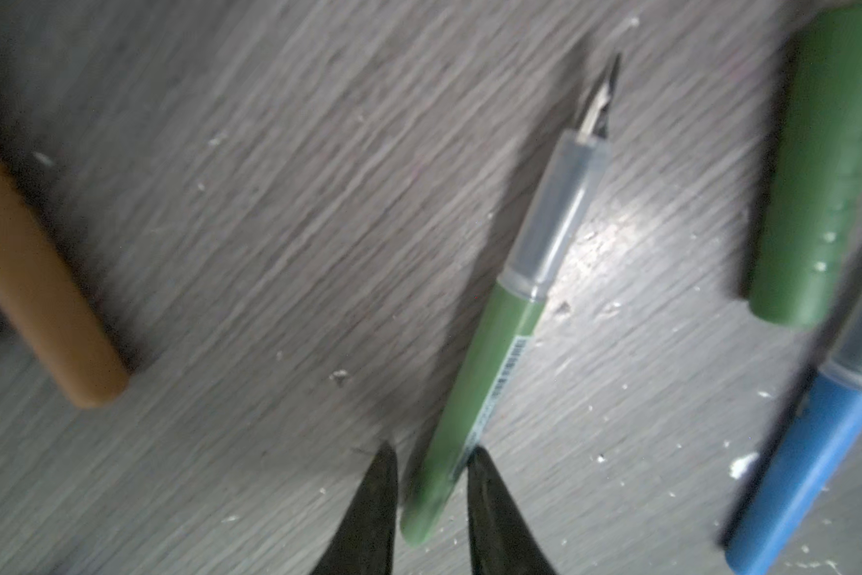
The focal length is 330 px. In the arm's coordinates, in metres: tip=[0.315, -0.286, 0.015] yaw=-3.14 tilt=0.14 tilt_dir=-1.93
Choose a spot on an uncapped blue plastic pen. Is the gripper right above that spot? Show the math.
Uncapped blue plastic pen: at (802, 484)
Spot straight below the gripper: (426, 471)
Error right in the picture ≈ 0.114 m
Error up in the picture ≈ -0.008 m
Picture right, in the arm's axes = (cos(yaw), sin(yaw)) = (cos(-3.14), sin(-3.14)) = (-1.000, -0.002)
Picture up, in the arm's axes = (-sin(yaw), cos(yaw)) = (0.002, -1.000)
Move = error right · picture right + error up · picture up = 0.114 · (-1.000, -0.002) + (-0.008) · (0.002, -1.000) = (-0.114, 0.008) m
New position = tip + move = (0.315, -0.286) + (-0.114, 0.008) = (0.201, -0.278) m
Distance to move = √((-0.114)² + 0.008²) = 0.114 m
Lined up (within 0.02 m)? 0.114 ≥ 0.02, so no
